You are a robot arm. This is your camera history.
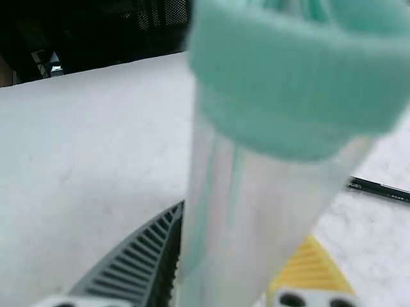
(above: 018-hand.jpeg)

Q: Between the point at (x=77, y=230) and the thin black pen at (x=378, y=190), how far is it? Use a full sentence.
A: The actual distance between the thin black pen at (x=378, y=190) and the point at (x=77, y=230) is close to 27.0 centimeters.
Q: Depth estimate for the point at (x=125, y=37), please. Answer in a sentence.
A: The distance between the camera and the point at (x=125, y=37) comes out to 55.6 centimeters.
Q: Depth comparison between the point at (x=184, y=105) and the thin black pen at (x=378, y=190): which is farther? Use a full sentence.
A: Seen from the camera, of the point at (x=184, y=105) and the thin black pen at (x=378, y=190) the further one is the point at (x=184, y=105).
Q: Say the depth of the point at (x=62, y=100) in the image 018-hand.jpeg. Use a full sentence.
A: Along the camera's viewing axis, the point at (x=62, y=100) in the image 018-hand.jpeg is 37.7 centimeters out.
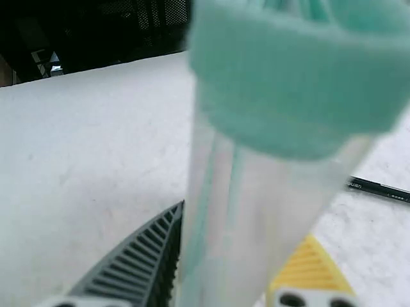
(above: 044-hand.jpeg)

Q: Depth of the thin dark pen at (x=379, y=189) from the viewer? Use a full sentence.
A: The thin dark pen at (x=379, y=189) lies at roughly 26.5 centimeters from the camera.
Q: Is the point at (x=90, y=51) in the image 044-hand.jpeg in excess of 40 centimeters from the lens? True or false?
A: True.
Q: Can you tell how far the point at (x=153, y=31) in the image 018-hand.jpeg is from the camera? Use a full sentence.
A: Along the camera's viewing axis, the point at (x=153, y=31) in the image 018-hand.jpeg is 56.4 centimeters out.
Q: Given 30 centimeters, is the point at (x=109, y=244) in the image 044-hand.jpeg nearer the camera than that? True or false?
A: True.
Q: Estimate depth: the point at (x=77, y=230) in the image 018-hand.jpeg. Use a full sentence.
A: The photo places the point at (x=77, y=230) in the image 018-hand.jpeg at a depth of 24.8 centimeters.
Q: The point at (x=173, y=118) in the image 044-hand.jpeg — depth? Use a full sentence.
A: As far as I can tell, the point at (x=173, y=118) in the image 044-hand.jpeg is 35.1 centimeters from the camera.
